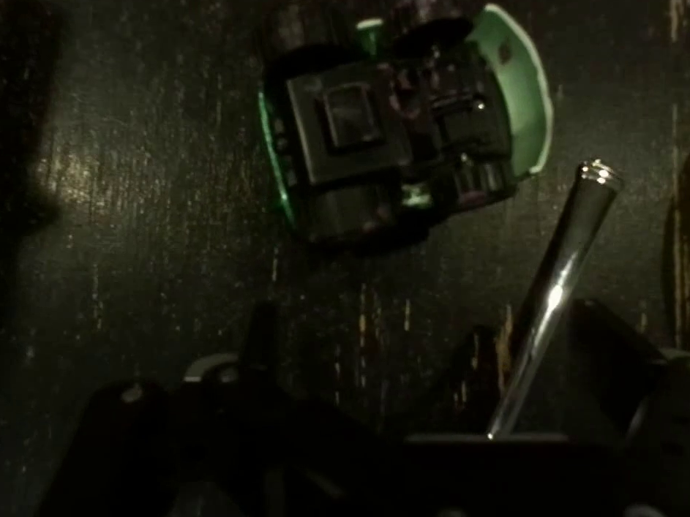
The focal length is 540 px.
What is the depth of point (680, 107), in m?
0.201
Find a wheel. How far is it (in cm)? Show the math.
Pixel: (309, 42)
Endpoints: (259, 49), (352, 26)
Size in pixels = √((352 − 259)² + (49 − 26)²) = 96 px
Physical size ≈ 2.8 cm
Depth = focal length × physical size ÷ size in pixels = 540 × 2.8 ÷ 96 = 15.8 cm
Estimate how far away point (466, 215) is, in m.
0.193
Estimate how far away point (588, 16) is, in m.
0.202
